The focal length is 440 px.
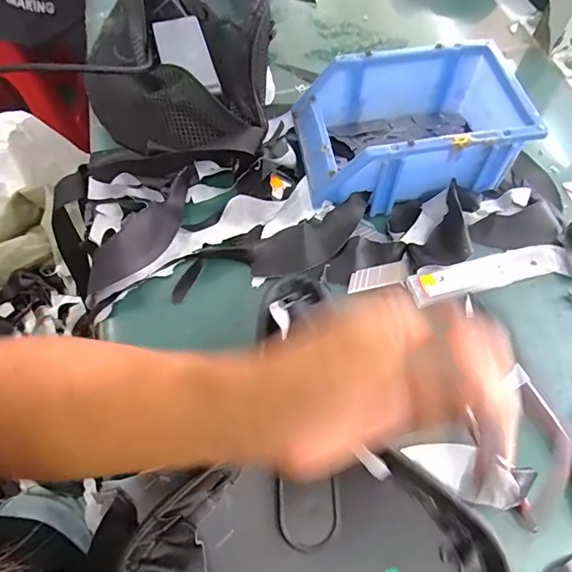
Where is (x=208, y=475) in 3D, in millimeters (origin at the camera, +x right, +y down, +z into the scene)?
(-39, 96, 228)

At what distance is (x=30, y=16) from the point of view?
1.028 m

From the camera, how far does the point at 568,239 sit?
1.195 ft

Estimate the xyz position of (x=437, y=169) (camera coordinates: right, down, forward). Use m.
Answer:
(0.124, -0.096, 0.358)

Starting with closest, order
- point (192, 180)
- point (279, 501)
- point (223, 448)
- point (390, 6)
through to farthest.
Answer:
point (223, 448) < point (279, 501) < point (192, 180) < point (390, 6)

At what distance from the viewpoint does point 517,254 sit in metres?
0.358

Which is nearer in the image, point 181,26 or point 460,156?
point 460,156

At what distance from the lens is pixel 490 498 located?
10.63 inches

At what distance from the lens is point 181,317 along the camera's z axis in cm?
35.0

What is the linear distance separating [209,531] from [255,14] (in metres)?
0.388

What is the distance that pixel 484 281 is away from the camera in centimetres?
34.5

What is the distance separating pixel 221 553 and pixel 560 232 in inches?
13.80

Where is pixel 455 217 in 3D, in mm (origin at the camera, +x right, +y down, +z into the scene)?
(142, -58, 367)

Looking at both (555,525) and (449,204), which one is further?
(449,204)

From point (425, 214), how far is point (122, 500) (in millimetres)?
311

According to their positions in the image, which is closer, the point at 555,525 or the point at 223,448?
the point at 223,448

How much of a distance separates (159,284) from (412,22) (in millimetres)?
694

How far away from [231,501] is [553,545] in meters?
0.197

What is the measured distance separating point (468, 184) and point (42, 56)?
1292 mm

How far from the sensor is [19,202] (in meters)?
0.784

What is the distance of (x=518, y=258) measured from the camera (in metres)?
0.358

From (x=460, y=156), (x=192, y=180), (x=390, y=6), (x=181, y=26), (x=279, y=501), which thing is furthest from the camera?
(x=390, y=6)

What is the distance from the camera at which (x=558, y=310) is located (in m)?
0.342
